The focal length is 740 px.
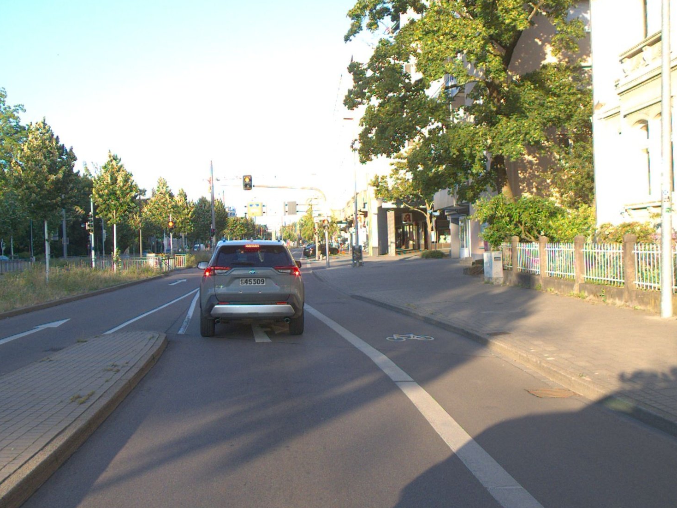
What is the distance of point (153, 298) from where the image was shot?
23.8 metres

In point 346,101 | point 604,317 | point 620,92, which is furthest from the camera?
point 346,101

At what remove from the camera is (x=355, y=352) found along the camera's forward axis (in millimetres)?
11032

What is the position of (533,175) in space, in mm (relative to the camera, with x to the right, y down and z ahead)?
(8430, -3228, 32527)

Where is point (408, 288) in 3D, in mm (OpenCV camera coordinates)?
(2250, 1053, 23982)

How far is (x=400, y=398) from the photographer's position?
25.3ft

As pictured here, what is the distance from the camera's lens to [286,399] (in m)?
7.68

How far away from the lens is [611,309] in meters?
14.0

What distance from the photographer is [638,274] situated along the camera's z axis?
14417mm

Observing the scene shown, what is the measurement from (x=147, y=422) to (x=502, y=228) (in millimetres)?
19141

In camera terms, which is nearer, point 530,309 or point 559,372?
point 559,372

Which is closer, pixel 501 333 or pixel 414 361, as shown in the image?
pixel 414 361

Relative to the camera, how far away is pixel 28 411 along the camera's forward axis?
650 cm

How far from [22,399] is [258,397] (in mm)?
2330

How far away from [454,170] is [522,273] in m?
6.73

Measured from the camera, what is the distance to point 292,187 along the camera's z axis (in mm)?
49320

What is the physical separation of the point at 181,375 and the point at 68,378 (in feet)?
4.83

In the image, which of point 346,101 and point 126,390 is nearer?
point 126,390

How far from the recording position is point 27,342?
1276cm

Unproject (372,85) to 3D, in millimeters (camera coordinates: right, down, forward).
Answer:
(1209, -5685, 26336)

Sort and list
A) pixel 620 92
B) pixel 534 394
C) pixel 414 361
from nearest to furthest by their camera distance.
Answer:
pixel 534 394, pixel 414 361, pixel 620 92

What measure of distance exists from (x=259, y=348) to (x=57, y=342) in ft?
12.1

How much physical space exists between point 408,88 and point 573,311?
17.7 meters
